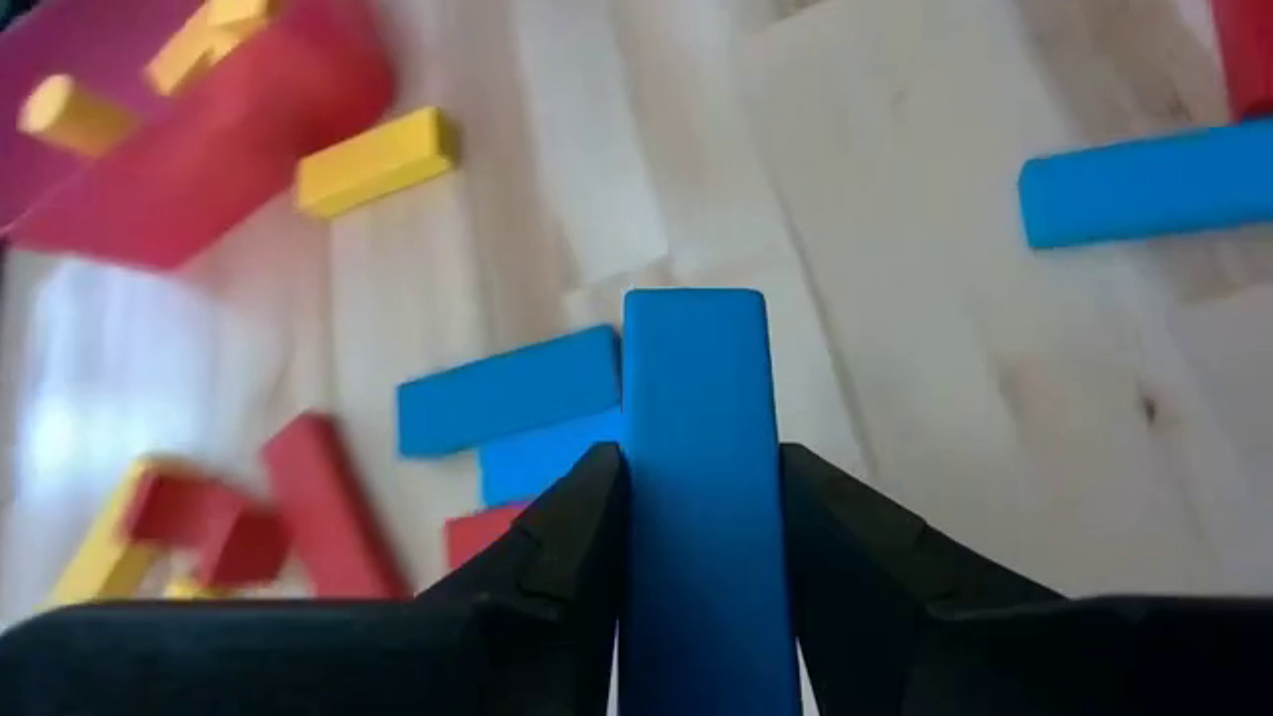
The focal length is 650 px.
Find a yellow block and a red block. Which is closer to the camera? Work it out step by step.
Yellow block: at (400, 152), depth: about 27.8 cm
Red block: at (343, 547), depth: about 23.6 cm
Compare the depths: 23.6 < 27.8
Closer: red block
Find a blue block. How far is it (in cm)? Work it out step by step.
Pixel: (705, 627)
Endpoints: (633, 503), (778, 503)
Apparent size = 778 - 633 = 145 px
Actual size: about 2.1 cm
Distance from the camera = focal length * actual size / apparent size = 650 * 2.1 / 145 = 9.4 cm
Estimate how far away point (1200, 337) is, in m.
0.175
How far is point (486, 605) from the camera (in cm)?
3.6
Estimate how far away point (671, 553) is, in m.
0.092
